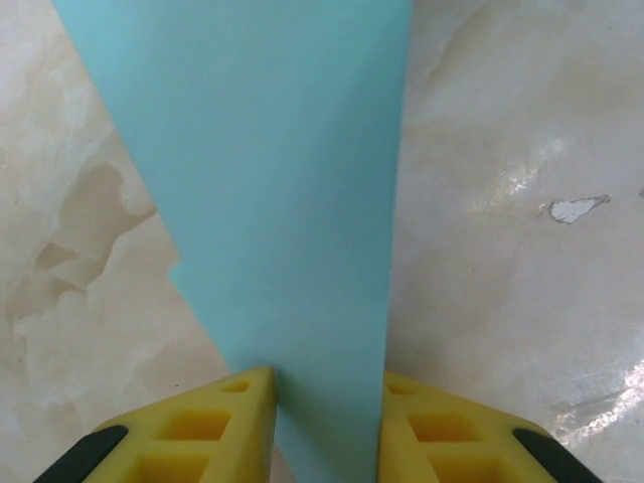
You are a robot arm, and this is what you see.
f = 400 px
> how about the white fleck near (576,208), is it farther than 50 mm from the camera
Yep.
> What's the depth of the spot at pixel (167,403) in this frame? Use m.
0.072 m.
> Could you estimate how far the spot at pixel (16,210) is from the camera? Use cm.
12.5 cm.
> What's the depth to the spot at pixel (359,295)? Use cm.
9.4 cm.
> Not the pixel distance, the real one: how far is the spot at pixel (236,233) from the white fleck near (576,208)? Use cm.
8.1 cm.
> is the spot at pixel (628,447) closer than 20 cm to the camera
Yep.
